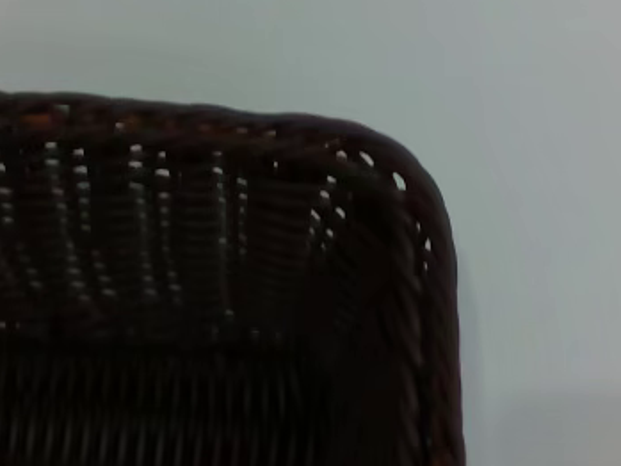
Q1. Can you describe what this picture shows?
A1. A close, slightly blurry view of the rounded corner of a dark brown woven basket against a plain pale grey surface.

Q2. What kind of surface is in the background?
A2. A plain, pale grey surface

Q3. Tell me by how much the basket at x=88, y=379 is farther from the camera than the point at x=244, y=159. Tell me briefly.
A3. Estimated 0.071 m.

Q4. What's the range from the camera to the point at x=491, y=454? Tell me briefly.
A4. 0.360 m from the camera.

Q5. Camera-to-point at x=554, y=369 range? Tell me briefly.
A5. Roughly 0.375 m from the viewpoint.

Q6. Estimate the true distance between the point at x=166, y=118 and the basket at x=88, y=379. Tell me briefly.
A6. I'd say 0.114 m.

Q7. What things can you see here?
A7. Only a dark woven basket on a plain pale surface.

